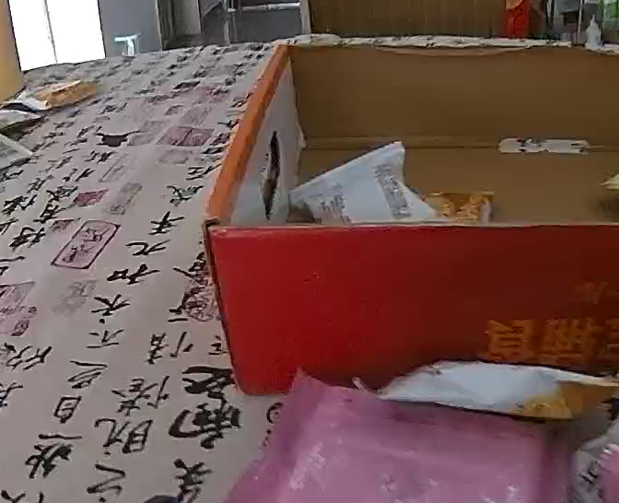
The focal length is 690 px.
- Is pixel [78, 398] further back in the scene than pixel [431, 265]?
a) Yes b) No
- a
- does pixel [390, 30] sit closer to the lens than pixel [439, 252] does
a) Yes b) No
- b
- what is distance of pixel [544, 309] to the camera
a) 21.4 centimeters b) 15.2 centimeters
- a
- Any idea how far pixel [78, 398] is from pixel [544, 309]?
a) 10.0 centimeters b) 30.6 centimeters c) 17.5 centimeters
- c
- camera to pixel [515, 260] distance pls
a) 20.5 centimeters b) 44.1 centimeters c) 30.1 centimeters
- a
- Determine the distance from pixel [431, 265] to pixel [515, 260].
a) 1.4 centimeters b) 2.6 centimeters c) 0.7 centimeters
- b
- Tell me how far it is between pixel [534, 341] and pixel [390, 30].
a) 195.6 centimeters b) 105.7 centimeters c) 362.0 centimeters
- b
- Check whether the distance from the camera to pixel [534, 341] exceeds 55 centimeters.
a) No b) Yes
- a
